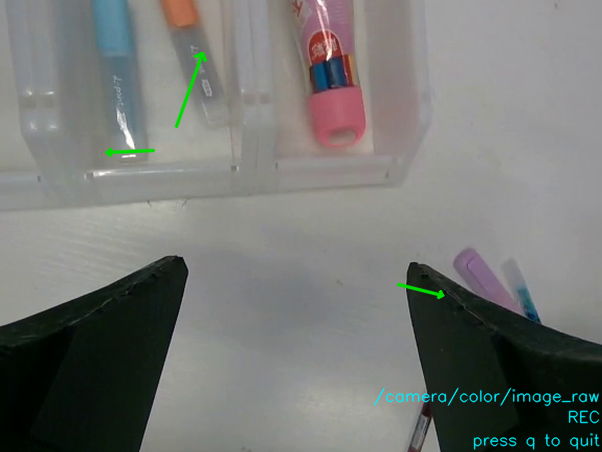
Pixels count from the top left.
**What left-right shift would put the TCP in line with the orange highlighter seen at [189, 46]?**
9 cm left

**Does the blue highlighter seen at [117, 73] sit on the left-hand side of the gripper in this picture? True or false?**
True

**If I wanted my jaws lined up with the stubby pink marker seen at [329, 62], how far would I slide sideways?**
2 cm right

